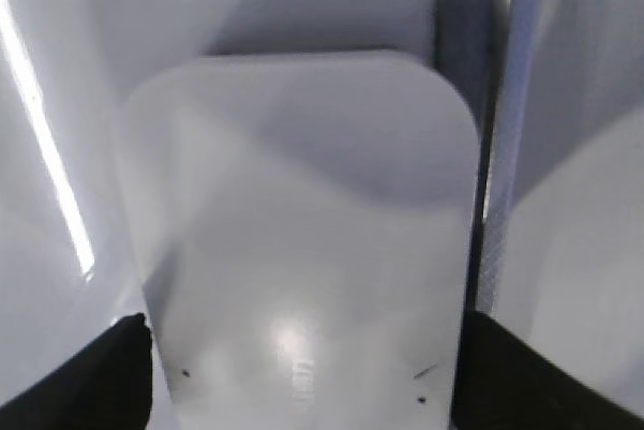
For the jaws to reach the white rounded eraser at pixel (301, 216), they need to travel 0 centimetres right, 4 centimetres up and 1 centimetre back.
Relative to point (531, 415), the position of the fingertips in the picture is higher.
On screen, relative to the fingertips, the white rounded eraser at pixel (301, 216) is higher.
